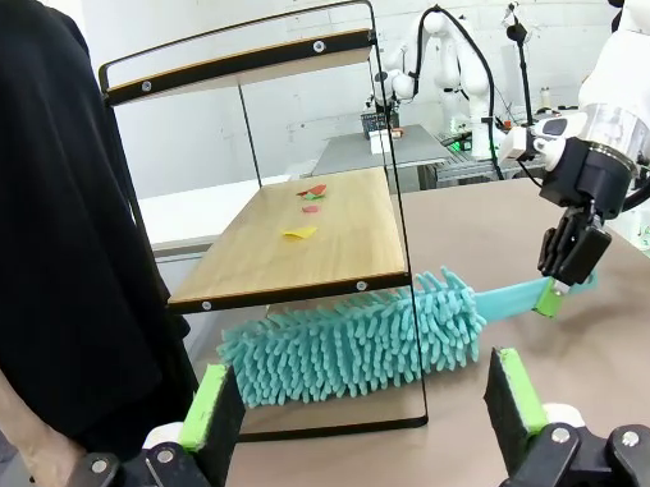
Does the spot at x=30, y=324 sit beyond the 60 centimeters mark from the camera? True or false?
False
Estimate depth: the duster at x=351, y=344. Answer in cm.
45.1 centimeters
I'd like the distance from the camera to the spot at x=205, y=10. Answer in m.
3.075 meters
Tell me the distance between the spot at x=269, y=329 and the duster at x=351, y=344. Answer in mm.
90 millimeters
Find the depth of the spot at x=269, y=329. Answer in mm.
480 millimeters
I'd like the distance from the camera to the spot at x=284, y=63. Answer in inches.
11.8 inches
